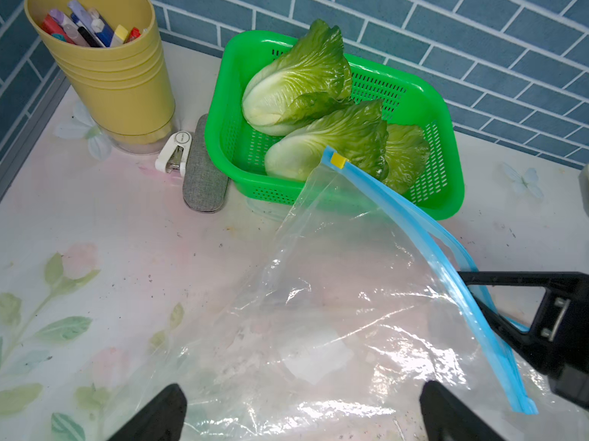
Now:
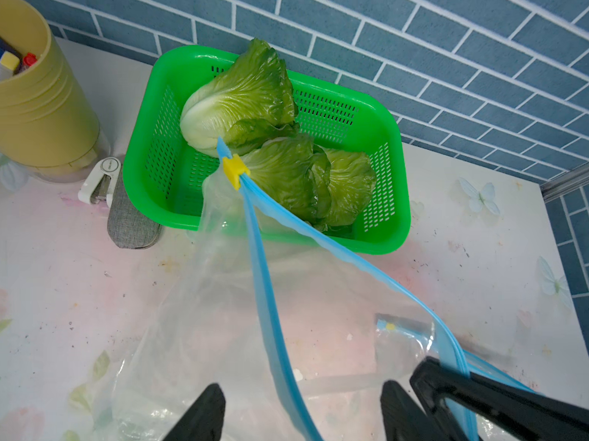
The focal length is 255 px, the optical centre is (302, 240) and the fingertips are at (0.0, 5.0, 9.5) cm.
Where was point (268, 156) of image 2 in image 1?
[334, 122]
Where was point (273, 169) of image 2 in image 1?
[341, 132]
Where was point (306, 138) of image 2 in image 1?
[374, 100]
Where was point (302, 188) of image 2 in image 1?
[370, 146]
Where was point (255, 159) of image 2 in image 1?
[319, 126]
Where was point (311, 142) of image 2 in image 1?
[380, 103]
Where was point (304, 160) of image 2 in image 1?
[372, 120]
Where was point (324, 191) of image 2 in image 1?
[383, 158]
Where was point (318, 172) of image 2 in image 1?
[382, 135]
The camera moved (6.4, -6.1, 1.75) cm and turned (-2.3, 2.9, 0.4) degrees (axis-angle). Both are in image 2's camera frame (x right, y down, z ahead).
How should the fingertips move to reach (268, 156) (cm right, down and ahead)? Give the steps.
Same point in image 1: (334, 122)
Lens distortion: small
Corrected for the turn = (334, 122) rotated by (2.3, -2.9, -0.4) degrees = (321, 110)
Parallax in x = 321 - 268 = 53 px
Pixels from centre = 321 - 302 = 19 px
Depth = (focal length · move right - pixels from centre · move ahead) / parallax = (255 · 6.4 - 19 · 1.75) / 53 = (1632 - 33.25) / 53 = 1598.75 / 53 = 30.2 cm
Right of the camera ≈ -4.0 cm
Down from the camera ≈ -9.4 cm
Offset = (right, down, depth) - fingertips = (-4.0, -9.4, 30.2) - (0.0, 5.0, 9.5) = (-4.0, -14.4, 20.7) cm
Between the fingers? no
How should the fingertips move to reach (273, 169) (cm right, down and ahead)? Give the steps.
Same point in image 1: (341, 132)
Lens distortion: small
Corrected for the turn = (341, 132) rotated by (2.3, -2.9, -0.4) degrees = (328, 120)
Parallax in x = 328 - 273 = 55 px
Pixels from centre = 328 - 302 = 26 px
Depth = (focal length · move right - pixels from centre · move ahead) / parallax = (255 · 6.4 - 26 · 1.75) / 55 = (1632 - 45.5) / 55 = 1586.5 / 55 = 28.8 cm
Right of the camera ≈ -3.2 cm
Down from the camera ≈ -7.5 cm
Offset = (right, down, depth) - fingertips = (-3.2, -7.5, 28.8) - (0.0, 5.0, 9.5) = (-3.2, -12.5, 19.3) cm
Between the fingers? no
